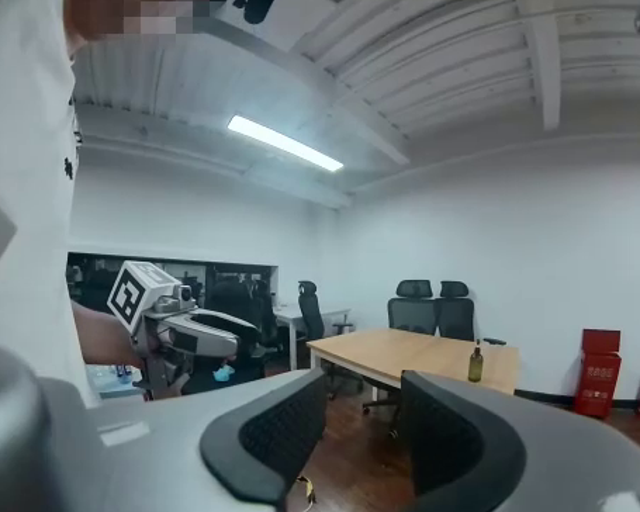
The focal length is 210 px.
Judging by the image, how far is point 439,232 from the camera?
1.660m

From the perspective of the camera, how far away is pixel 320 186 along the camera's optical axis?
242.3cm

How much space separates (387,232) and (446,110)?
4.168 ft

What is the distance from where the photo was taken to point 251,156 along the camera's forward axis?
2.162 meters

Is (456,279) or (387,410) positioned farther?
(456,279)

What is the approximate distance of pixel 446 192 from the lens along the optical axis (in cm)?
164.0

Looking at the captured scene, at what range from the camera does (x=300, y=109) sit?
60.61 inches

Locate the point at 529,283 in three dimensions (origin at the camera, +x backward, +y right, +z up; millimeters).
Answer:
(-1063, 1494, -171)

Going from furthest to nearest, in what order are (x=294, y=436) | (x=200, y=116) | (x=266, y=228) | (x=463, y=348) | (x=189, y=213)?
(x=266, y=228) > (x=189, y=213) > (x=200, y=116) > (x=463, y=348) > (x=294, y=436)

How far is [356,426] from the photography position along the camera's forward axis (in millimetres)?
1052

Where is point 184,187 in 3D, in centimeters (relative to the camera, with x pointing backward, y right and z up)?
(-206.6, -139.3, 69.9)

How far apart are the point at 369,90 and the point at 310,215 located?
169.9cm

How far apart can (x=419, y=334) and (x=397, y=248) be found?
3.317ft

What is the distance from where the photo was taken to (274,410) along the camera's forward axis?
0.237 feet

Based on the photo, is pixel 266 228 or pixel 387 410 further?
pixel 266 228

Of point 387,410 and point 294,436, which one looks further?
point 387,410

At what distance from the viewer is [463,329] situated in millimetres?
1344

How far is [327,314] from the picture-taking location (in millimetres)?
2011

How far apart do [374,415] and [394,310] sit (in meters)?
0.742

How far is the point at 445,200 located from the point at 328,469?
2.089 meters

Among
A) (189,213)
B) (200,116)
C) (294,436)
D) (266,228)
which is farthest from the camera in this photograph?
(266,228)

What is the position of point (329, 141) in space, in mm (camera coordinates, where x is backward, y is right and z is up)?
(-1946, 61, 1098)

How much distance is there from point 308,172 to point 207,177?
1.103 m
